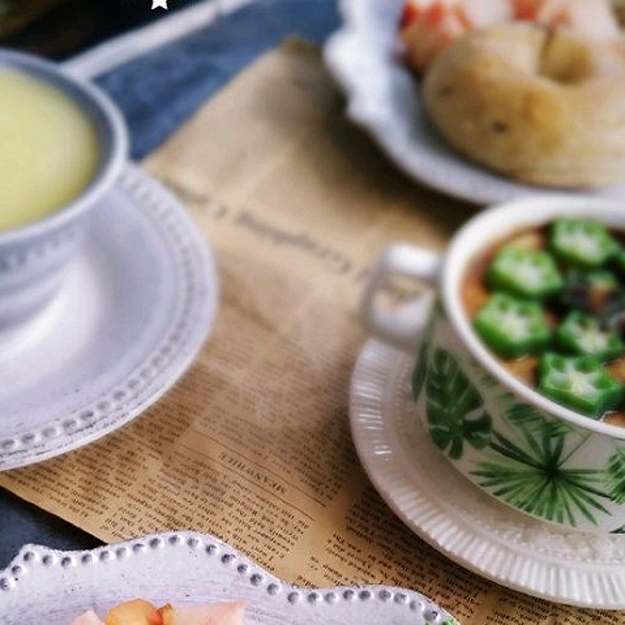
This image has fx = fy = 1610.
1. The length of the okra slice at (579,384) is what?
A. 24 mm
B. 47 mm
A. 24 mm
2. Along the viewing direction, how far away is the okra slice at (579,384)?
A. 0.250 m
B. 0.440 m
B. 0.440 m
